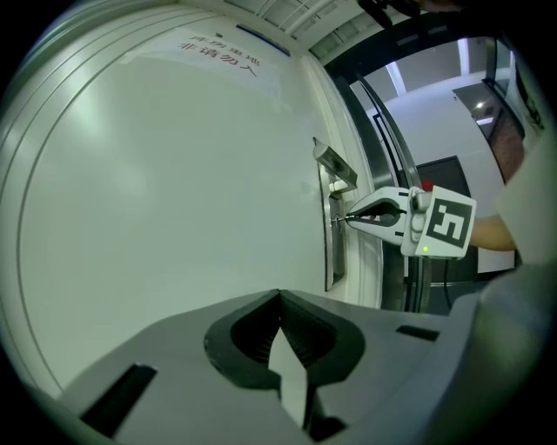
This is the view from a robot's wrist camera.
Operator: How far away from the viewer does the spot at pixel (321, 173) sit? Reply in plain English.
Robot: Approximately 26.1 cm.
Operator: How far away from the viewer does the plate at (331, 243) sit? Reply in plain English.
Robot: Approximately 23.9 cm.
Operator: How far away from the viewer does the spot at pixel (257, 239) sit? Reply in plain English.
Robot: Approximately 15.3 cm.
Operator: How far away from the viewer does the spot at pixel (321, 226) sit? Reply in plain English.
Robot: Approximately 23.6 cm.
Operator: How far away from the viewer does the spot at pixel (282, 145) sit? Reply in plain English.
Robot: Approximately 20.6 cm.
Operator: How far away from the viewer does the spot at pixel (308, 184) sit? Reply in plain English.
Robot: Approximately 23.2 cm.
Operator: From the viewpoint of this shot, is the spot at pixel (378, 162) under 84 cm away? Reply YES or NO.
Robot: YES
Operator: Camera distance of the spot at pixel (209, 217)? Reply in plain English.
Robot: 12.4 cm or so.
